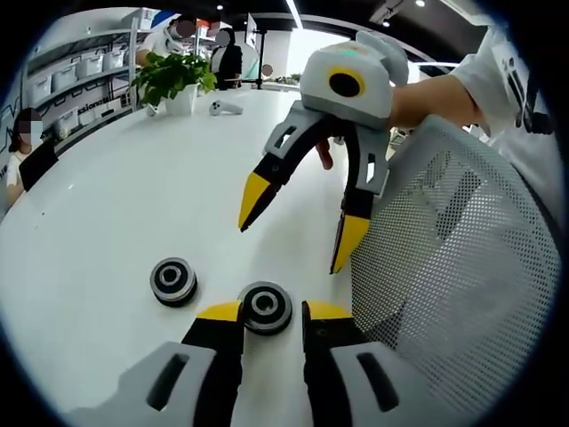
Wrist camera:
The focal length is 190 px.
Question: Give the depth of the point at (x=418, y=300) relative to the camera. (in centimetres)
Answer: approximately 12.6 cm

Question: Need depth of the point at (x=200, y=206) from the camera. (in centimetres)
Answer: approximately 22.8 cm

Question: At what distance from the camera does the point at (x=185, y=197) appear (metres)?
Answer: approximately 0.237 m

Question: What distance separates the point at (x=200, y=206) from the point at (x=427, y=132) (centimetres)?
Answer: approximately 31.0 cm

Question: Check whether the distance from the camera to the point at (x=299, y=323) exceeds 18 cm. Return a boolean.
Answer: false

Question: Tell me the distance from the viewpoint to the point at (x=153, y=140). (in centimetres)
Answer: approximately 39.7 cm

